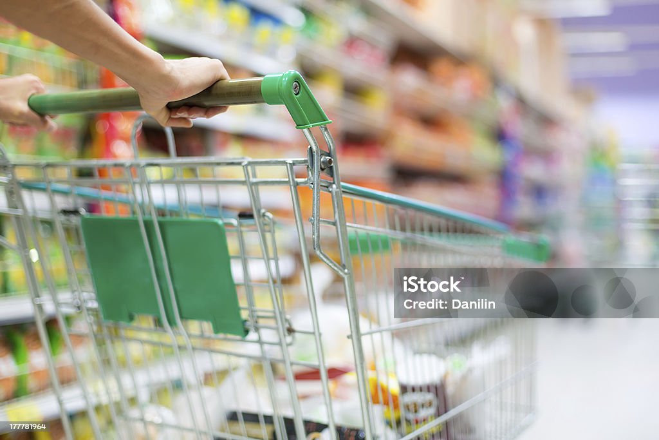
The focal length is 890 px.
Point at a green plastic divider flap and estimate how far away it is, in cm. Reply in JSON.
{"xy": [183, 263], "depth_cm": 133.0}
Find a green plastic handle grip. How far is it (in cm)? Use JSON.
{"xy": [210, 97], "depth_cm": 122.6}
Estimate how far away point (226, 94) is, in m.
1.208
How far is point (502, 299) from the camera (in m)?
1.729
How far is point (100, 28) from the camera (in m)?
1.120
